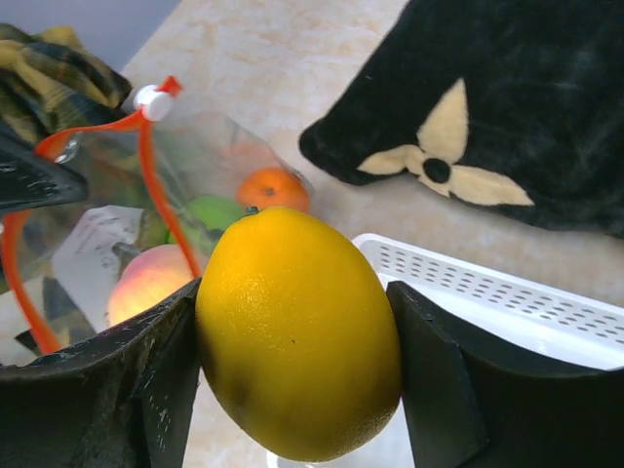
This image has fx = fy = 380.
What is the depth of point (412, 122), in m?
0.331
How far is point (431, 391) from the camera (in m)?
0.103
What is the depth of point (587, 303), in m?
0.283
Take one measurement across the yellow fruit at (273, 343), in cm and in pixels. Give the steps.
Real size: about 5.8 cm
Endpoints: (205, 371), (386, 299)
Size in the image = sqrt((386 - 205)^2 + (371 - 299)^2) = 195 px
